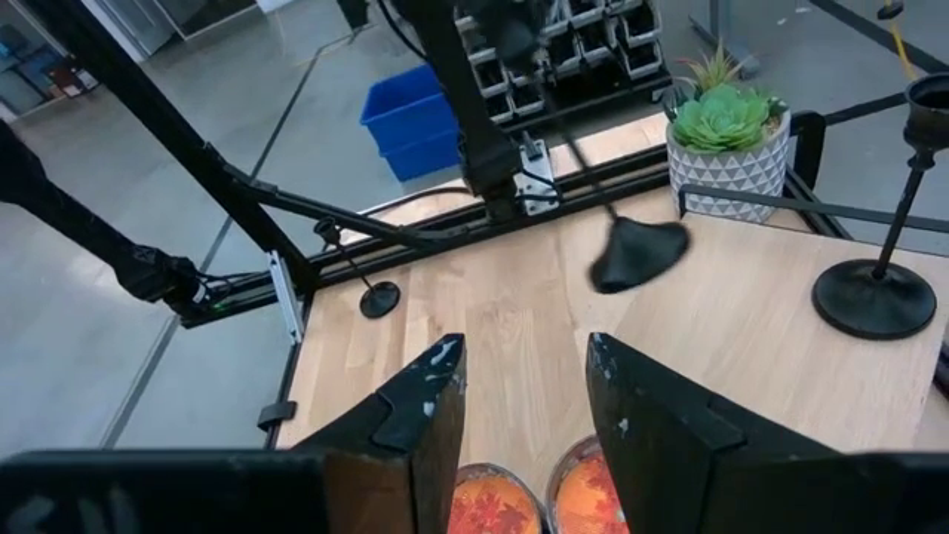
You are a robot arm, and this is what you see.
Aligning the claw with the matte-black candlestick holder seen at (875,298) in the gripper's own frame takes 27.0 centimetres right and 7.9 centimetres down.
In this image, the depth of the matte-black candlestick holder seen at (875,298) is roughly 33.3 centimetres.
